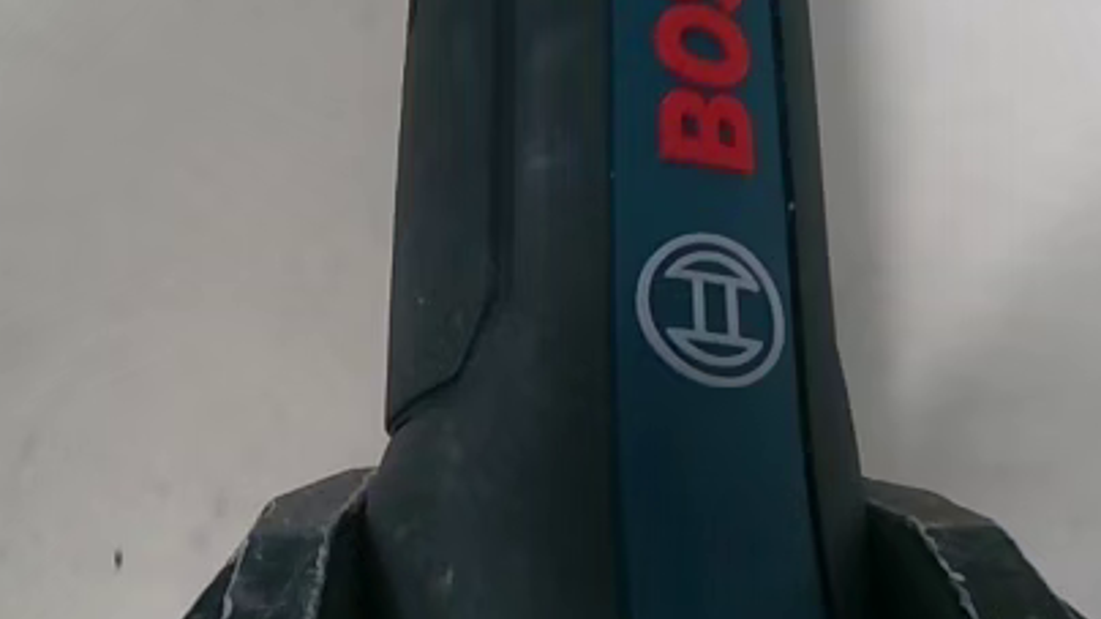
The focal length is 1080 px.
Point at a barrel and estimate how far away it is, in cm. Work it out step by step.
Location: (701, 143)
Endpoints: (389, 386), (844, 382)
Apparent size = sqrt((844 - 389)**2 + (386 - 382)**2) = 455 px
Actual size ~ 3.5 cm
Distance = focal length * actual size / apparent size = 1080 * 3.5 / 455 = 8.3 cm
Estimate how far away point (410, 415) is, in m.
0.08
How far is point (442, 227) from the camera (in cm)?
8.5
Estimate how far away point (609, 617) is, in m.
0.07
